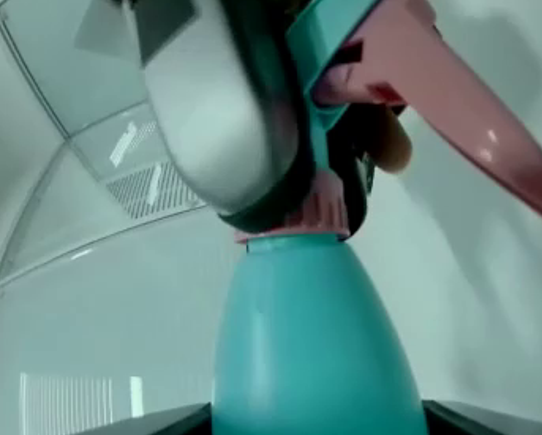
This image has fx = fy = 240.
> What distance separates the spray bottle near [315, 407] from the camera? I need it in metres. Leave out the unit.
0.051
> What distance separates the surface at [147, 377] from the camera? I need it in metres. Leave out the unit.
0.471
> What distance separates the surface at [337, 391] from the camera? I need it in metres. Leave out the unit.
0.051
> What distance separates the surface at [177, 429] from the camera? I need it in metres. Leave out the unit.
0.055
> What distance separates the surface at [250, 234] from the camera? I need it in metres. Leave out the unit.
0.087
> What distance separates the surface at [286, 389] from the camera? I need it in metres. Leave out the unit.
0.056
